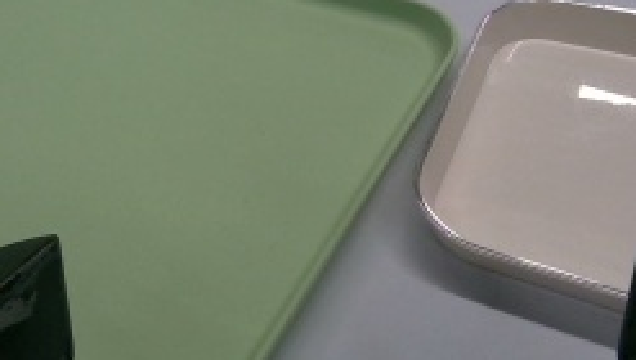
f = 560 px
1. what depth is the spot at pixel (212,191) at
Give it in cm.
Around 22.1cm
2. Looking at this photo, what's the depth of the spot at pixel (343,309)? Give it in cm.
Around 18.5cm
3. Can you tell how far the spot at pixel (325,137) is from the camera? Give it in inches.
Around 9.4in
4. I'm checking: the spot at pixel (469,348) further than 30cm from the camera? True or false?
False
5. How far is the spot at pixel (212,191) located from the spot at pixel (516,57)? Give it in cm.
Around 15.4cm
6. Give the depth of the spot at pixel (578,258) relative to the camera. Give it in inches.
Around 7.7in
